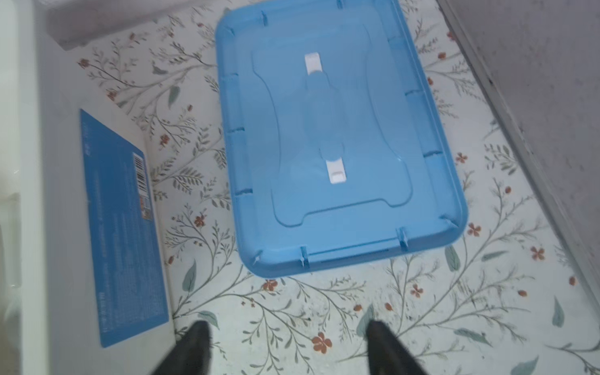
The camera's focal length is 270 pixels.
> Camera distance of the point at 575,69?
About 290mm.
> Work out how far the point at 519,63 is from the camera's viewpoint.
About 345mm.
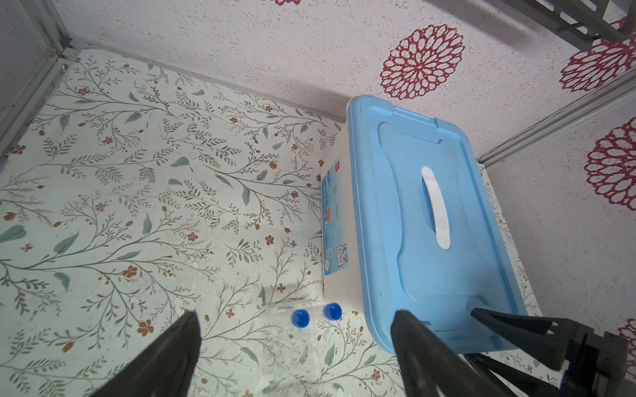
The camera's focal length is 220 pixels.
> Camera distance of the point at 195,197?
About 393mm.
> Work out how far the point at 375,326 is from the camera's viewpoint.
About 227mm.
